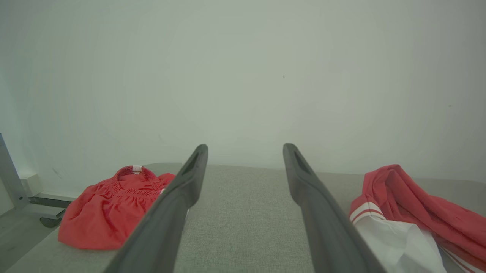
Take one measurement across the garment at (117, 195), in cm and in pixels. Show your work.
True size ≈ 17.9 cm
Opposite edges: (78, 247), (140, 166)
Size in pixels = sqrt((140 - 78)^2 + (247 - 166)^2) = 102 px
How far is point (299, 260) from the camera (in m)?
0.242
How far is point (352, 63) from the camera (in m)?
0.546
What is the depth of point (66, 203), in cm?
70.4
